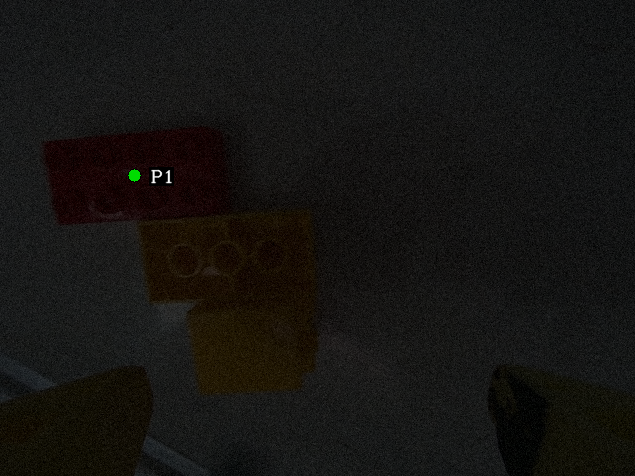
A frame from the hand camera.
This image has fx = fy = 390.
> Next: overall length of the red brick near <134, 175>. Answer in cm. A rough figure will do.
7 cm
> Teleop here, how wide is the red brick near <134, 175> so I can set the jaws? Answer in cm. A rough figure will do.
3 cm
